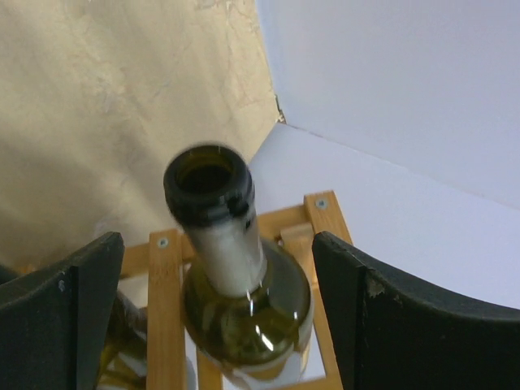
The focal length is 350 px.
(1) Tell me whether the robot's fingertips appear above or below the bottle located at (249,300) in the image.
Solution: above
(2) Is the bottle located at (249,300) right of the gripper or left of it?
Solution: right
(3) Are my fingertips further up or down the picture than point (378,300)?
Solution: up
